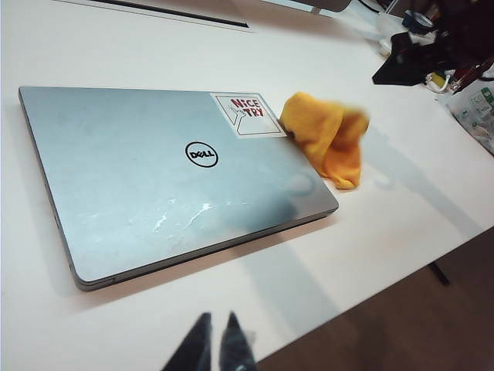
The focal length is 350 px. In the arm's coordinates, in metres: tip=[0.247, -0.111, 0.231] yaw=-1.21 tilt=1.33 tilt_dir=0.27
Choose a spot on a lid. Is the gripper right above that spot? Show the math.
Lid: at (153, 165)
Spot straight below the gripper: below the picture
Gap right in the picture ≈ -0.036 m
Gap up in the picture ≈ 0.239 m
Picture right, in the arm's axes = (cos(yaw), sin(yaw)) = (cos(-1.21), sin(-1.21)) = (0.353, -0.936)
Picture up, in the arm's axes = (-sin(yaw), cos(yaw)) = (0.936, 0.353)
Move = gap right × picture right + gap up × picture up = -0.036 × (0.353, -0.936) + 0.239 × (0.936, 0.353) = (0.211, 0.118) m
Target = tip + move = (0.247, -0.111) + (0.211, 0.118) = (0.458, 0.007) m
Distance to move = √(0.211² + 0.118²) = 0.242 m
Lined up (within 0.02 m)? 0.242 ≥ 0.02, so no
